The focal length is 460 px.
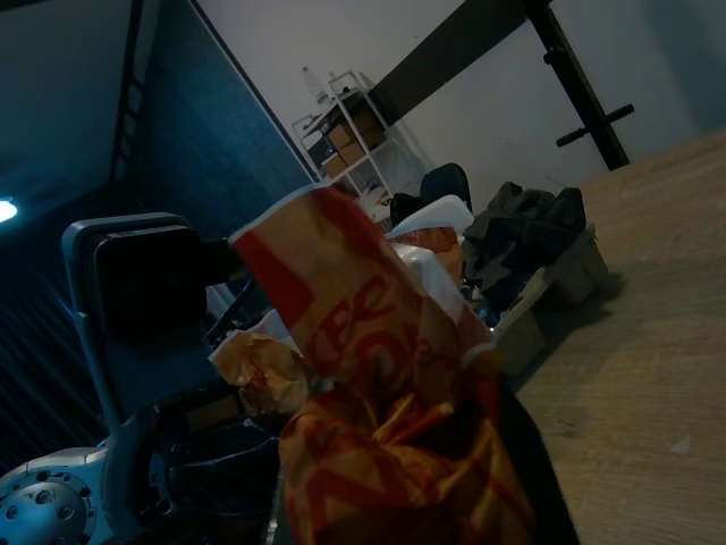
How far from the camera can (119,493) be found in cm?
16.0

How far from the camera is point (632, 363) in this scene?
1.011ft

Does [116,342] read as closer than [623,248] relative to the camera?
Yes

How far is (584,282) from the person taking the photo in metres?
0.380

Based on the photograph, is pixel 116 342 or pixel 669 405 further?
pixel 669 405

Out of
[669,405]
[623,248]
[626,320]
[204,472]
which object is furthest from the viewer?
[623,248]

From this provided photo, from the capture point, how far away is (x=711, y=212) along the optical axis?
1.305 ft

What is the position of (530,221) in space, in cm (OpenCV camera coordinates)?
(14.0, -3.7, 37.5)

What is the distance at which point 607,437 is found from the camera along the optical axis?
0.270 m

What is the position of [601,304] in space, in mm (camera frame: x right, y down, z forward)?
(202, 31, 381)

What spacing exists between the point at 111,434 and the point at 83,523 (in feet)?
0.201

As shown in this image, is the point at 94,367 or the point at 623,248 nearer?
the point at 94,367

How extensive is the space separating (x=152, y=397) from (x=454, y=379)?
0.418 ft

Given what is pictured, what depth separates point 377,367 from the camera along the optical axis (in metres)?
0.073

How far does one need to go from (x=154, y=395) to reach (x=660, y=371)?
29.2 cm

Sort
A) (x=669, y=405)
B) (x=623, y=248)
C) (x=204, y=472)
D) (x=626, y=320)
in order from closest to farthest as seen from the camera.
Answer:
(x=204, y=472), (x=669, y=405), (x=626, y=320), (x=623, y=248)

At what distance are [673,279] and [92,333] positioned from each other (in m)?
0.390

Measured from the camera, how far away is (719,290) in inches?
12.42

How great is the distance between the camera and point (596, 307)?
15.10 inches

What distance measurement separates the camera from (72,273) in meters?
0.166

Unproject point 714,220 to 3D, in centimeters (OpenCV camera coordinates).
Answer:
(30.1, -3.9, 38.6)

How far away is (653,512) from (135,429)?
233mm
